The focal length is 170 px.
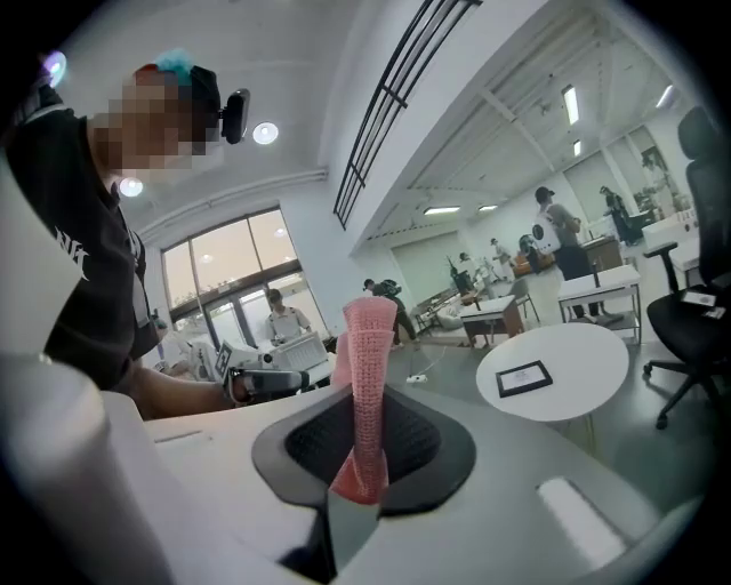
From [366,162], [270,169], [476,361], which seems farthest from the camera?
[270,169]

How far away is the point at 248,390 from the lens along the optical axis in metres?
0.218

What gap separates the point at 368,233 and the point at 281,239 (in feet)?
7.598

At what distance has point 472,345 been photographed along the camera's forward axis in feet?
6.587

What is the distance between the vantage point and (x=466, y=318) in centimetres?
193.6

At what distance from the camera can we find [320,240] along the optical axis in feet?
13.874

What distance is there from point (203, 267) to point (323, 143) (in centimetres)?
419.3

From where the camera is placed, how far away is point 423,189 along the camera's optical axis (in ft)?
9.545

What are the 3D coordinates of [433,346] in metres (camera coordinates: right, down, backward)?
(1.156, 0.799, -2.679)

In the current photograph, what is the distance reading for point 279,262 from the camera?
4.035 m

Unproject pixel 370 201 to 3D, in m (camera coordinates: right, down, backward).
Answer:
(0.123, -1.629, -2.681)

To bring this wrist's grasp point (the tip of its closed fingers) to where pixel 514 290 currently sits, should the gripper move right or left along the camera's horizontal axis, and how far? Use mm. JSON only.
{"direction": "right", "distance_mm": 2213}

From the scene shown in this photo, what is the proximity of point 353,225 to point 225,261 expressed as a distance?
3.257 m

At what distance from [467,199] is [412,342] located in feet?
13.382

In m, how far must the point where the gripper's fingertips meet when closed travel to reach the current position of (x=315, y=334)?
1.425

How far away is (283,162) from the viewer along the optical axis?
363.7 centimetres

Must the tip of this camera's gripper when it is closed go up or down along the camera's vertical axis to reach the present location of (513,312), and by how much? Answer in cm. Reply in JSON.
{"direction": "down", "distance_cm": 10.4}

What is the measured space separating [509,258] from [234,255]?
822.4cm

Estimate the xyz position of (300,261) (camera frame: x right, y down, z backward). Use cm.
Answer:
(-152.3, -91.2, -403.2)

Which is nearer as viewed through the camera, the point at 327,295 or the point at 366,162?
the point at 366,162

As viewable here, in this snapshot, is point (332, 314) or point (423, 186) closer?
point (423, 186)

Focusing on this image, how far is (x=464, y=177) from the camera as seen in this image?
9.338 feet

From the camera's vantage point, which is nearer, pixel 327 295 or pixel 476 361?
pixel 476 361

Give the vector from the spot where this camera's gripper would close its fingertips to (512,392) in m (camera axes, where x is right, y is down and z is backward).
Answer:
(0.419, 0.207, -0.247)

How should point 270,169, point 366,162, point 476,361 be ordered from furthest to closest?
point 270,169 → point 366,162 → point 476,361

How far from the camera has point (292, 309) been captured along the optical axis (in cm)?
197.0

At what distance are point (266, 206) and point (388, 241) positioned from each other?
3.584 m
